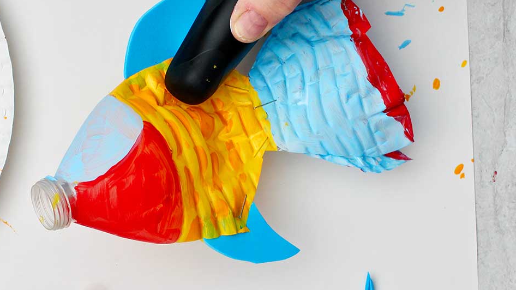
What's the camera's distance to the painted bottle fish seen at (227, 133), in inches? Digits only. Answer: 20.1
